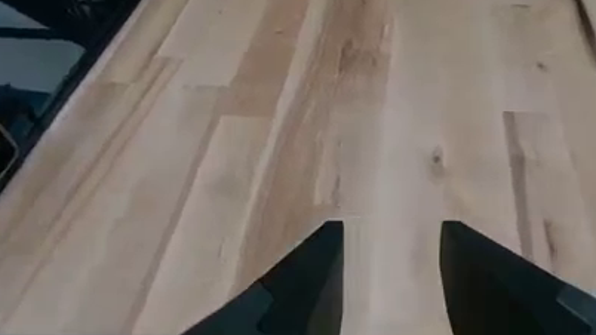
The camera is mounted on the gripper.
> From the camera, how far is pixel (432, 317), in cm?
26.5 centimetres.
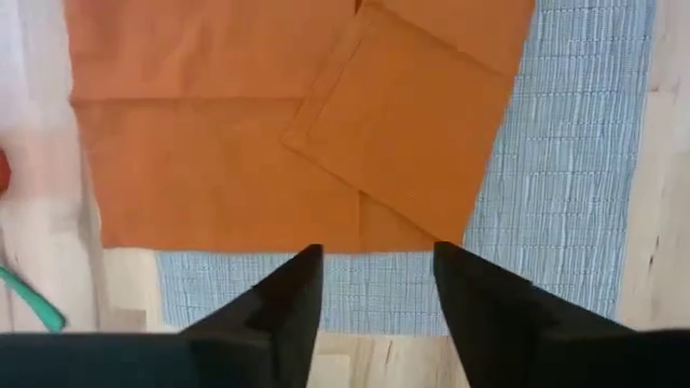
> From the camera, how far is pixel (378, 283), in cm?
27.7 centimetres.
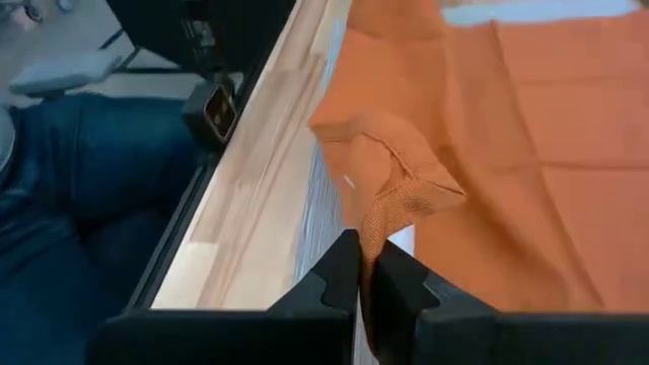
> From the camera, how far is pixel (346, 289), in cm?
6.6 centimetres.
